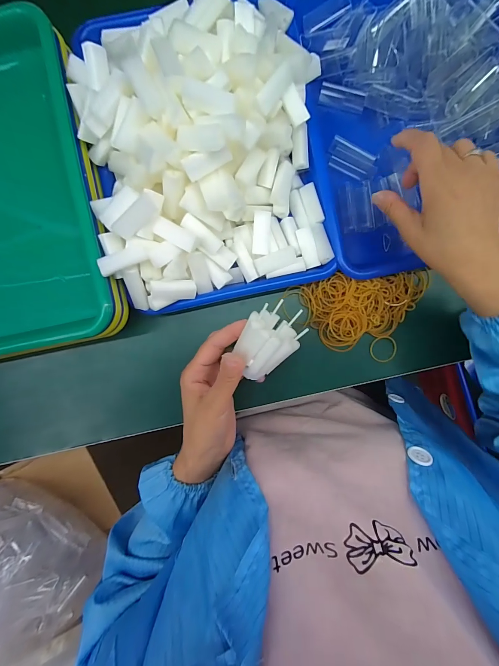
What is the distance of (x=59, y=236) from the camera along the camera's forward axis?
48.4cm

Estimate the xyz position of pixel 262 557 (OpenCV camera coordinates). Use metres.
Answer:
(0.011, 0.153, 0.208)

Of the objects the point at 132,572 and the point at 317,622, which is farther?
the point at 132,572

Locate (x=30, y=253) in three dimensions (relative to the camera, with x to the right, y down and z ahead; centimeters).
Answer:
(-31.0, -11.7, 44.9)

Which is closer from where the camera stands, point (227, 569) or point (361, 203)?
point (227, 569)

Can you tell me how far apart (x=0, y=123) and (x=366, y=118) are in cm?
46.7

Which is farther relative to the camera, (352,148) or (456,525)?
(352,148)

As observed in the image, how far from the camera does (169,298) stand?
1.058ft

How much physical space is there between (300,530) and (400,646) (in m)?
0.080

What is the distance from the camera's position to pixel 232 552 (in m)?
0.220

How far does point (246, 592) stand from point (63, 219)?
0.537 metres

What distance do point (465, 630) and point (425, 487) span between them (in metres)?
0.082

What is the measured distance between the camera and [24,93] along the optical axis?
41.3 cm

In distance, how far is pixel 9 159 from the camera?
1.386 feet

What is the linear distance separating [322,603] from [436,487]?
0.395ft

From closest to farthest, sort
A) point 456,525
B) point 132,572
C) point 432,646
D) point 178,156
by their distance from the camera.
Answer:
point 432,646, point 456,525, point 178,156, point 132,572

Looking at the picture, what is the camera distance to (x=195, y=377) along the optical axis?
29.3 cm

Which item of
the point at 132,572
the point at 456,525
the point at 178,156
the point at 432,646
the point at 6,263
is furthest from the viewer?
the point at 6,263

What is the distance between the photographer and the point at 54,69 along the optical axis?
0.981ft

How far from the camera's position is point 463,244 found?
233 mm

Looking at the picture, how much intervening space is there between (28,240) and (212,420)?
0.394 meters

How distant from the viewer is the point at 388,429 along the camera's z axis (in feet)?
0.965

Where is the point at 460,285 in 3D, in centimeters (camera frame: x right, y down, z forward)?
(18.8, -4.3, 24.7)
